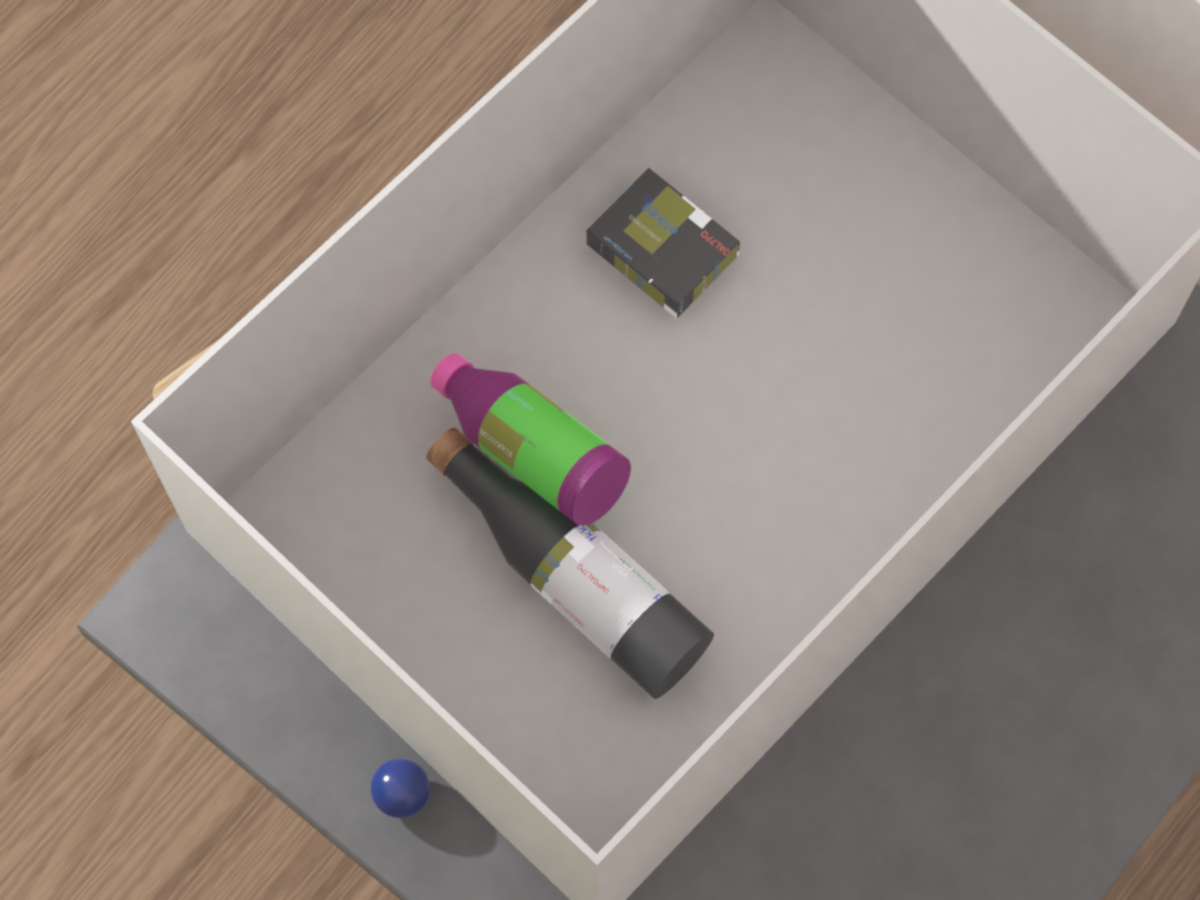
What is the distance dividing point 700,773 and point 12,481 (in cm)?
117.6

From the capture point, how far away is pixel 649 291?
1839mm

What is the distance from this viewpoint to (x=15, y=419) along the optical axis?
2551 millimetres

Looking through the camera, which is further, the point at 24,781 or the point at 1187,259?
the point at 24,781

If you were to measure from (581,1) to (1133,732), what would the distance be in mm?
1238

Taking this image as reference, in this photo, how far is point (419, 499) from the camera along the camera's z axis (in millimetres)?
1796

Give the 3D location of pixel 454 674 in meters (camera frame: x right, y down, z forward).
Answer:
(-0.100, 0.154, 1.752)

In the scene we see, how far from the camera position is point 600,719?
5.712 feet

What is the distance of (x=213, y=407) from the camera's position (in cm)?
165.9

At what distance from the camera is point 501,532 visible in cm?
174.0

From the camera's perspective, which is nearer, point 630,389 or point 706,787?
point 706,787

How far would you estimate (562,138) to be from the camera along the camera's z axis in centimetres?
181.3

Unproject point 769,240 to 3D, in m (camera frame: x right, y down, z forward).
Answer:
(0.123, -0.153, 1.862)

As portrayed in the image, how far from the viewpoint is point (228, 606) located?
177.3 cm

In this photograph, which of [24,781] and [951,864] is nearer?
[951,864]

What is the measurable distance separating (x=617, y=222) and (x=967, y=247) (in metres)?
0.26

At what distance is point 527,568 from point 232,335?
0.883 feet

